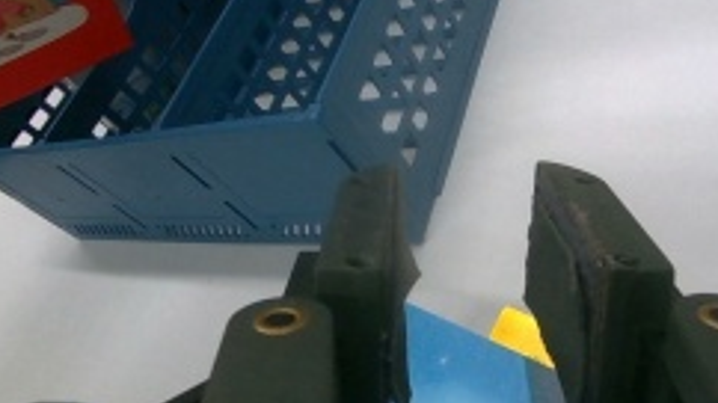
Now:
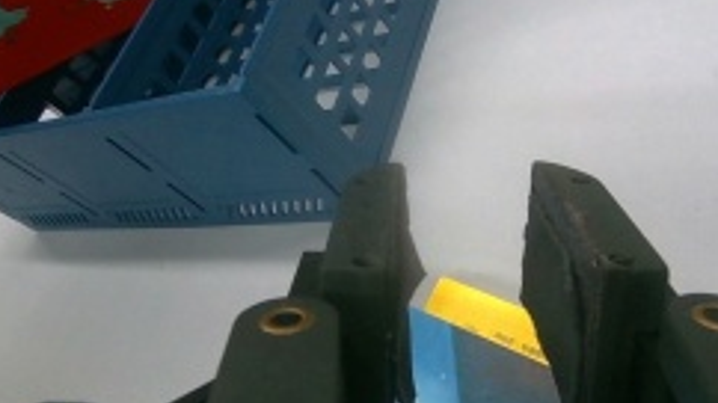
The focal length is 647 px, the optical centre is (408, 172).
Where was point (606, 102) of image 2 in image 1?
[666, 136]
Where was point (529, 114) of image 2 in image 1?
[587, 145]
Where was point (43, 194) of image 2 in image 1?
[94, 205]
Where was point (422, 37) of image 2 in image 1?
[476, 63]
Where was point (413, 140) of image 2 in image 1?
[471, 168]
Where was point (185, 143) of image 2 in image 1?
[250, 164]
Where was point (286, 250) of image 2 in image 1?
hidden
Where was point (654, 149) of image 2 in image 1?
[717, 186]
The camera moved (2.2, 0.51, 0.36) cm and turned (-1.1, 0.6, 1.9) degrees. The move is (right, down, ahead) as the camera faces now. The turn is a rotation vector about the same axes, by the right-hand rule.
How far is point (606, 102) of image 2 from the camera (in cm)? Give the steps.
Match in image 1: (666, 136)
Lens distortion: small
With the camera's turn undone = (666, 136) rotated by (1.1, -0.6, -1.9) degrees = (657, 115)
Disparity in x = 657 − 606 = 51 px
Pixels from centre = 657 − 408 = 249 px
Depth = (focal length × move right − pixels from centre × move ahead) ÷ disparity = (647 × 2.2 − 249 × 0.36) ÷ 51 = (1423.4 − 89.64) ÷ 51 = 1333.76 ÷ 51 = 26.2 cm
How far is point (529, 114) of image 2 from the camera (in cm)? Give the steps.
Match in image 1: (587, 145)
Lens distortion: small
With the camera's turn undone = (587, 145) rotated by (1.1, -0.6, -1.9) degrees = (579, 127)
Disparity in x = 579 − 529 = 50 px
Pixels from centre = 579 − 408 = 171 px
Depth = (focal length × move right − pixels from centre × move ahead) ÷ disparity = (647 × 2.2 − 171 × 0.36) ÷ 50 = (1423.4 − 61.56) ÷ 50 = 1361.84 ÷ 50 = 27.2 cm
